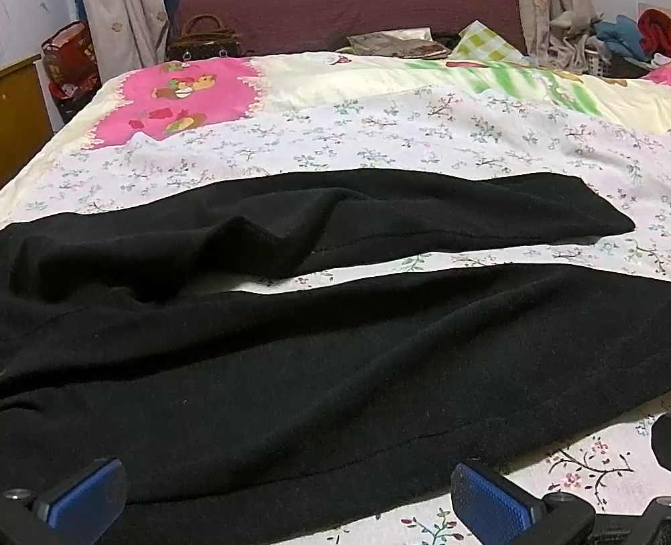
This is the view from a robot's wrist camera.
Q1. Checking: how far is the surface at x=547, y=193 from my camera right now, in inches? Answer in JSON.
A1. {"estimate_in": 20.3}

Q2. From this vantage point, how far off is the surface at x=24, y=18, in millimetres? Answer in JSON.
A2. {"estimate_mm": 1611}

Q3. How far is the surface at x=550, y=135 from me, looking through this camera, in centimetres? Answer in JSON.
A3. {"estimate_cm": 66.0}

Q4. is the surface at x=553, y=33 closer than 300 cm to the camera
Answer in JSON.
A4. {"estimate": true}

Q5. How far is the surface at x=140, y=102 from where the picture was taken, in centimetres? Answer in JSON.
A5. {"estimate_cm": 90.1}

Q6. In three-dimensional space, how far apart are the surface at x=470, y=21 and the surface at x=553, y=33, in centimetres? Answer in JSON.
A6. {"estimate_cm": 38.5}

